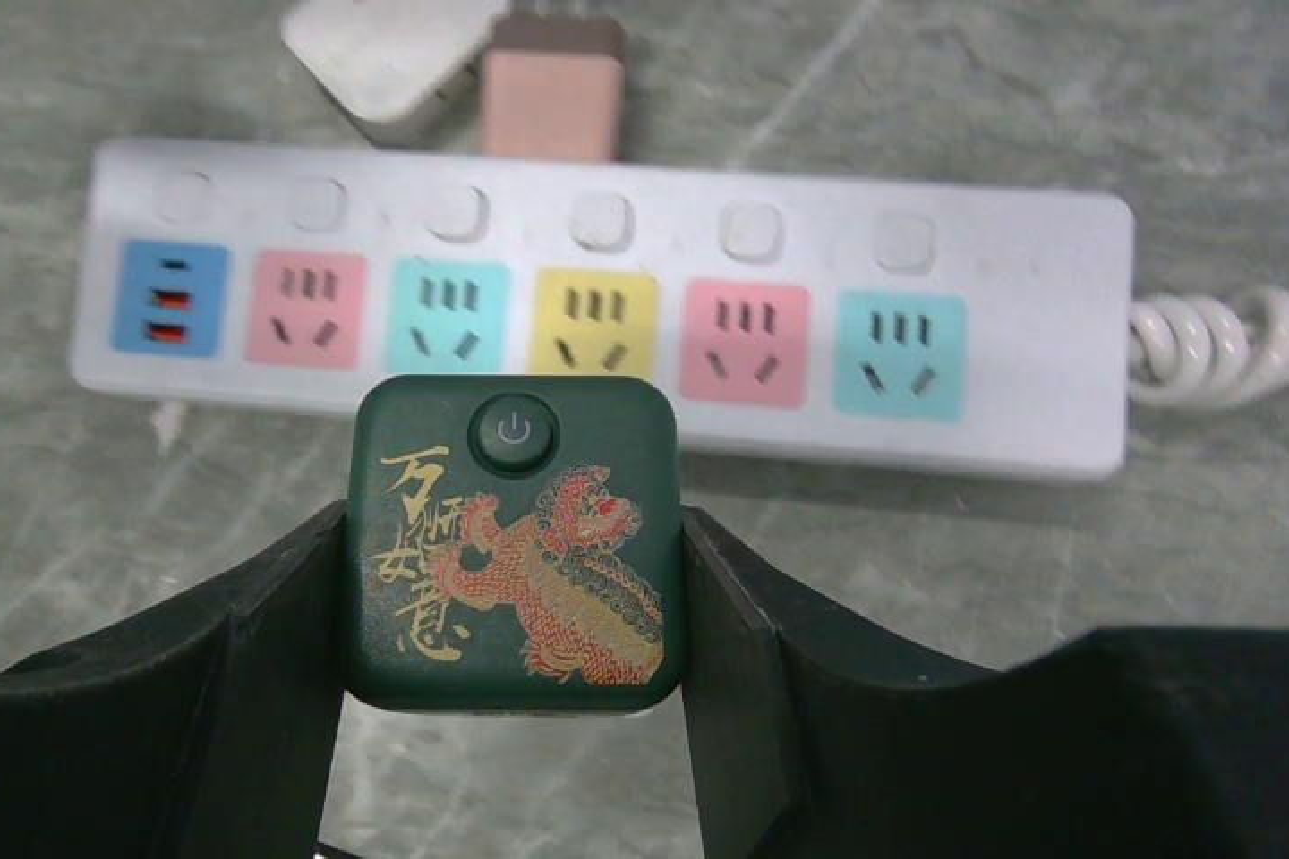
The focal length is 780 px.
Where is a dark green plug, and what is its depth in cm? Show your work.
Position in the image: (509, 600)
Opposite edges: (512, 376), (512, 711)
Size in the image = 711 - 376 = 335 px
True size ≈ 5.4 cm
Depth = focal length × true size / size in the image = 780 × 5.4 / 335 = 12.6 cm
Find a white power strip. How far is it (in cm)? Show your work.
Position in the image: (872, 323)
Opposite edges: (81, 274), (1126, 339)
Size in the image = √((1126 - 81)² + (339 - 274)²) = 1047 px
True size ≈ 29.7 cm
Depth = focal length × true size / size in the image = 780 × 29.7 / 1047 = 22.1 cm
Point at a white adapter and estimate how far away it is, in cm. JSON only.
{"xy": [389, 52], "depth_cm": 24.4}
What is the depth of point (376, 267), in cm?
22.5
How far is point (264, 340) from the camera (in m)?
0.226
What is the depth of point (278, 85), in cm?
26.4
